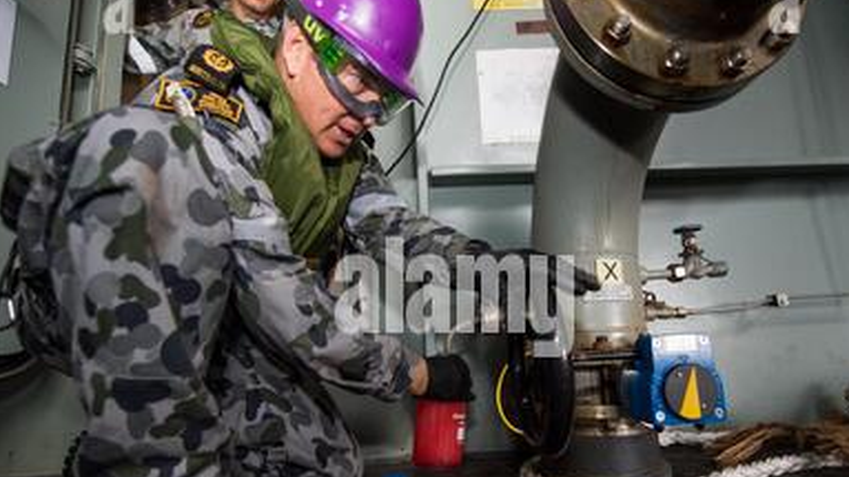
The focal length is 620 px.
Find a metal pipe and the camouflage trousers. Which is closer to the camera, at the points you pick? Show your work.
Metal pipe: pixel (595, 196), depth ≈ 115.8 cm
Camouflage trousers: pixel (187, 382), depth ≈ 89.0 cm
Compare the depths: 89.0 < 115.8
Closer to the camera: camouflage trousers
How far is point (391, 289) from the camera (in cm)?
171.8
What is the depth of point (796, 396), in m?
1.725
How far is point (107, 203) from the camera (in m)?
0.860
